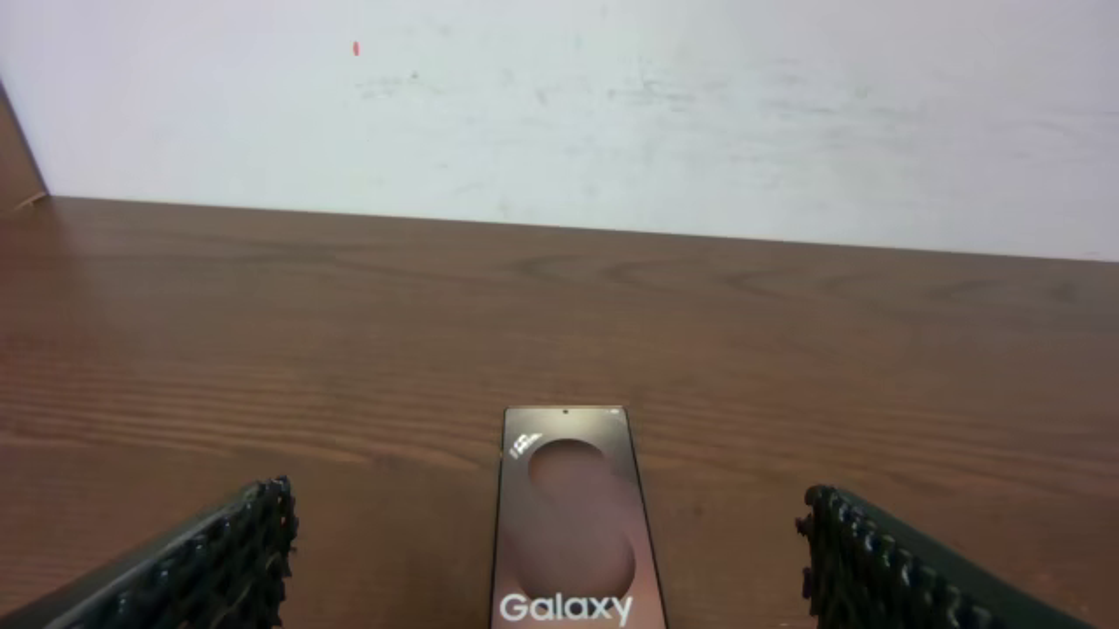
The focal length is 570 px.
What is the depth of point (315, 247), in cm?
54.1
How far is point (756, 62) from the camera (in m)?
0.534
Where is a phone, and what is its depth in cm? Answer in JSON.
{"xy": [572, 540], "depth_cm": 27.4}
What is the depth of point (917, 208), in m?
0.614
